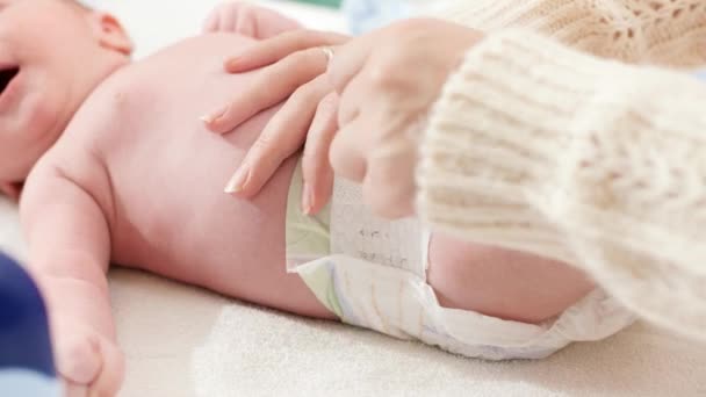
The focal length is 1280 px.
Work out how far the white diaper at <411, 304> is from the spot at <530, 110>. 19.8 centimeters
please estimate depth for the white diaper at <411, 304> 66.1 centimeters
What's the camera depth reading for the ribbed cuff at <509, 139>? 48.7 centimeters
Depth to the spot at <626, 281>, please. 47.9 centimeters
